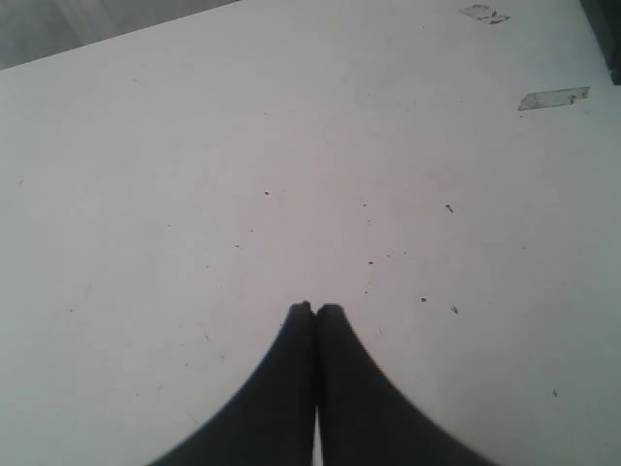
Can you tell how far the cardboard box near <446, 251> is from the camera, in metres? Not in view.
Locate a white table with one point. <195, 146>
